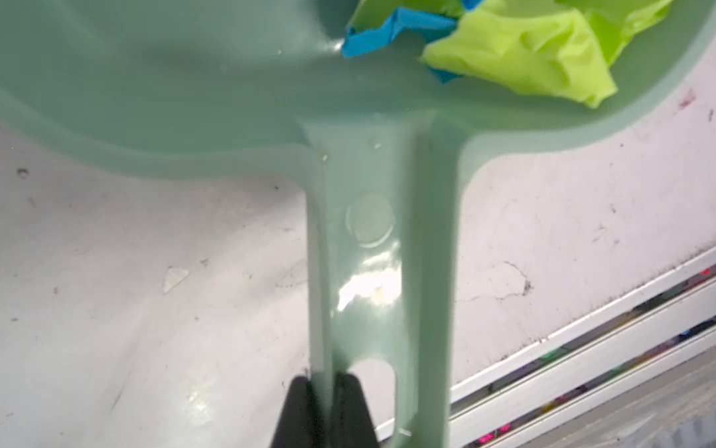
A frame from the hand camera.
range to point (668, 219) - 16.1 centimeters.
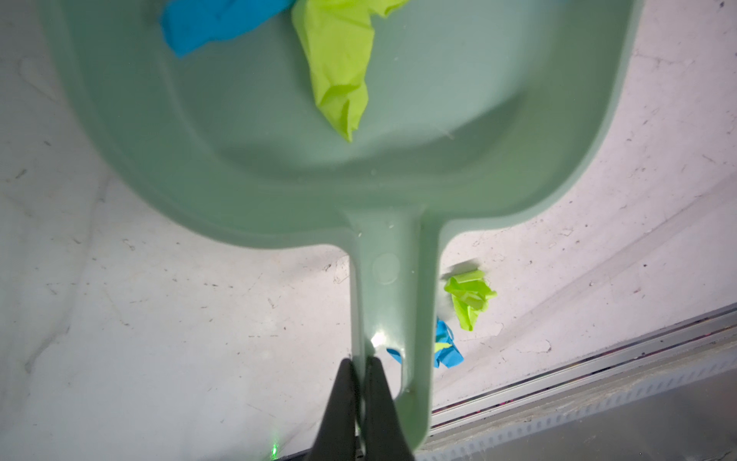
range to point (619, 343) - 22.7 centimeters.
